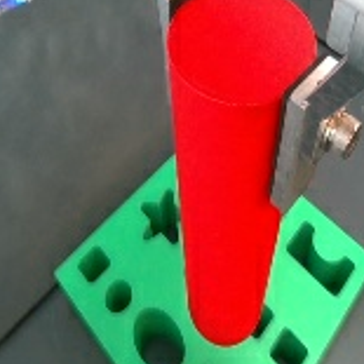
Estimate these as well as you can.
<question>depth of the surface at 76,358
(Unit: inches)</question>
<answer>Approx. 14.9 in</answer>
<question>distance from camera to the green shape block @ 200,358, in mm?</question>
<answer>Approx. 316 mm</answer>
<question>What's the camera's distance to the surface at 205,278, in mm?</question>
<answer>Approx. 180 mm</answer>
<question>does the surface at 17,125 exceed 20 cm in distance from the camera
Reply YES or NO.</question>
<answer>YES</answer>
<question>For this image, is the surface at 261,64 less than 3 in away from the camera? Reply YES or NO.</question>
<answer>NO</answer>
